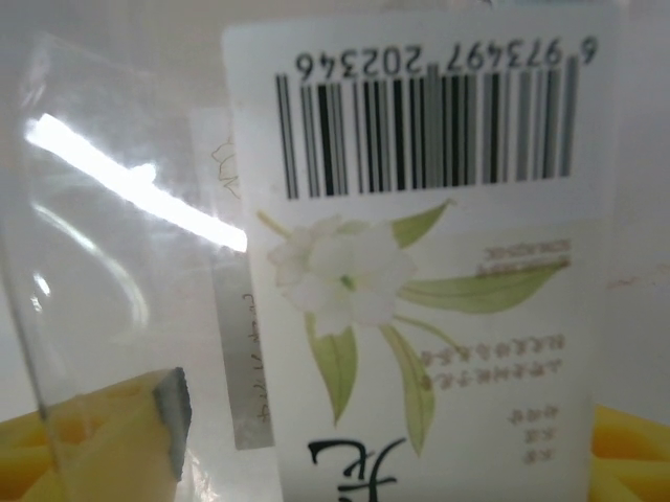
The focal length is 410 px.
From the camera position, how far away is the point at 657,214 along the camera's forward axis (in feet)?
0.592

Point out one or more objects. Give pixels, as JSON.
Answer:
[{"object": "bottle", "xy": [419, 261]}]

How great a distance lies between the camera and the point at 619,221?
18.3 cm

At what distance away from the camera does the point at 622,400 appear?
0.165 meters

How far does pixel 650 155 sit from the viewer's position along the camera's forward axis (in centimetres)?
18.7

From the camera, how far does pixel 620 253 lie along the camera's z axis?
17.9cm

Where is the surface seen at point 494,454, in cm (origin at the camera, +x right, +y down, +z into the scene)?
(2.0, 2.6, 5.1)

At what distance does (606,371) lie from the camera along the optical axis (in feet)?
0.555

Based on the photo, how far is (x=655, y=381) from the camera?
0.541ft

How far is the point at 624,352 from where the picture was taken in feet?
0.556

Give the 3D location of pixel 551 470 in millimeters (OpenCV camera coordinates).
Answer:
(31, 31, 57)
